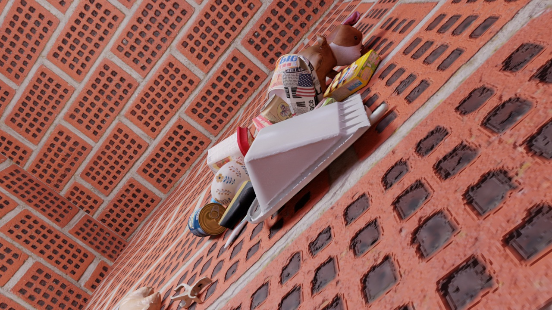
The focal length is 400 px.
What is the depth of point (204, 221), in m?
0.94
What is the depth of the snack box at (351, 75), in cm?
87.1
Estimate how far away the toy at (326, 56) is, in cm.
99.4
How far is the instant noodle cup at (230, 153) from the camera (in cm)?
104.5
